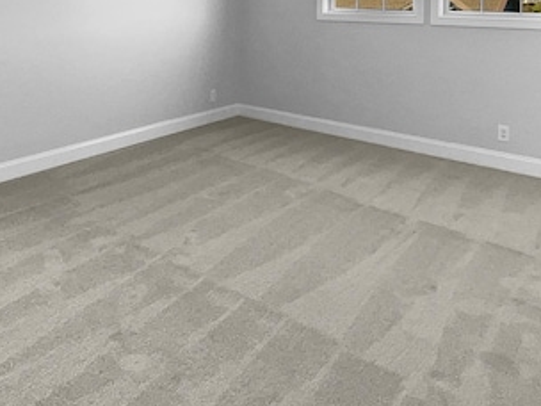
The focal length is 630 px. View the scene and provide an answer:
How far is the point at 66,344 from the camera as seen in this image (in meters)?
2.63

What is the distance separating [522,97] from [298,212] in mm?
2317

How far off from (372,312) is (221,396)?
0.95 metres

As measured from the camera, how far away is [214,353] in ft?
8.67

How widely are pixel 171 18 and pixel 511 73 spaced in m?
3.11

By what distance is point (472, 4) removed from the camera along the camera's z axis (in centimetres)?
558

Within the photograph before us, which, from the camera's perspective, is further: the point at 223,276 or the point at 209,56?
the point at 209,56

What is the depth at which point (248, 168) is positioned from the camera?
5.25m

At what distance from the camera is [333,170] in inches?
208

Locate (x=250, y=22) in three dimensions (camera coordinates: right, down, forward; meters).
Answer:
(-0.23, -2.01, 6.91)

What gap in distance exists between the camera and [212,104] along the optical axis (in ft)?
22.5

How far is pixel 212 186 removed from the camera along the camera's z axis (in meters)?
4.78

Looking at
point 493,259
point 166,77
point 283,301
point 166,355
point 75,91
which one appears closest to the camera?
point 166,355

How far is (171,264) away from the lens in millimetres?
3429

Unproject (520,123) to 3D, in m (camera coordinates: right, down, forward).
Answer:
(2.02, -0.66, 5.38)

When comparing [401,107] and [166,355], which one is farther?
[401,107]

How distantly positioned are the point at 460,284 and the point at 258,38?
4273mm

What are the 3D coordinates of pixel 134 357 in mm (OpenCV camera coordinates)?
(-555, 616, 2576)

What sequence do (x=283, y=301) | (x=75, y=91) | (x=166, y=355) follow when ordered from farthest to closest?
(x=75, y=91) > (x=283, y=301) > (x=166, y=355)

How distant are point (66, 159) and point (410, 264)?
306 centimetres

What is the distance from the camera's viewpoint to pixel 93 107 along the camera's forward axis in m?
5.41

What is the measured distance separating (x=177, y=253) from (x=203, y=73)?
11.4 ft

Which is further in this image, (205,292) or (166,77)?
(166,77)
